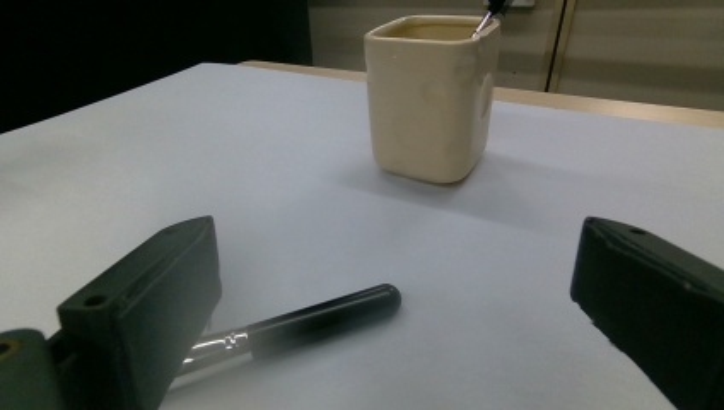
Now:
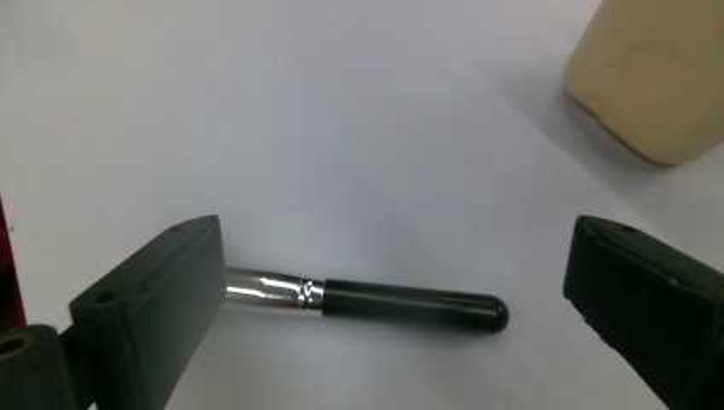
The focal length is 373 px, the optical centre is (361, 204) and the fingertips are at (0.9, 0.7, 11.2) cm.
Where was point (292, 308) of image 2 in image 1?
[224, 361]
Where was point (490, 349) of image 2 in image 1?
[400, 327]
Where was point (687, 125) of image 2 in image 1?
[444, 150]
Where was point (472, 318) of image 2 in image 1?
[377, 301]
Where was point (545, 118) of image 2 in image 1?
[374, 186]
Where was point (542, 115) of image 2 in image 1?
[371, 185]
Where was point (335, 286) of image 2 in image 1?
[259, 325]
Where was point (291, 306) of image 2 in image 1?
[222, 359]
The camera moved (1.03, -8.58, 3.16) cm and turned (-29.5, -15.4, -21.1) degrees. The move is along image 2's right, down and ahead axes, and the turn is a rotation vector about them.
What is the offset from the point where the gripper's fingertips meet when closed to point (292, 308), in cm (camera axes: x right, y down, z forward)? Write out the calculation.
In image 1: (224, 361)
Lens distortion: small
Corrected for the turn = (224, 361) rotated by (29.5, 15.4, 21.1) degrees = (325, 125)
Disparity in y = 125 - 308 = -183 px
Pixels from centre = 125 - 204 = -79 px
Depth = (focal length * move down - pixels from centre * move ahead) / disparity = (373 * (-8.58) - (-79) * 3.16) / (-183) = (-3200.34 - (-249.64)) / (-183) = -2950.7 / (-183) = 16.1 cm
Right of the camera = (x - centre x) * depth / focal length = (292 - 361) * 16.1 / 373 = -3.0 cm
Down from the camera = (y - centre y) * depth / focal length = (308 - 204) * 16.1 / 373 = 4.5 cm
Offset = (right, down, depth) - fingertips = (-3.0, 4.5, 16.1) - (0.9, 0.7, 11.2) = (-3.9, 3.8, 4.9) cm
Between the fingers? no
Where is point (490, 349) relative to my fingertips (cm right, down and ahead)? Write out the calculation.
In image 1: (400, 327)
Lens distortion: small
Corrected for the turn = (400, 327) rotated by (29.5, 15.4, 21.1) degrees = (490, 159)
Disparity in y = 159 - 349 = -190 px
Pixels from centre = 159 - 204 = -45 px
Depth = (focal length * move down - pixels from centre * move ahead) / disparity = (373 * (-8.58) - (-45) * 3.16) / (-190) = (-3200.34 - (-142.2)) / (-190) = -3058.14 / (-190) = 16.1 cm
Right of the camera = (x - centre x) * depth / focal length = (490 - 361) * 16.1 / 373 = 5.6 cm
Down from the camera = (y - centre y) * depth / focal length = (349 - 204) * 16.1 / 373 = 6.3 cm
Offset = (right, down, depth) - fingertips = (5.6, 6.3, 16.1) - (0.9, 0.7, 11.2) = (4.7, 5.6, 4.9) cm
Between the fingers? no
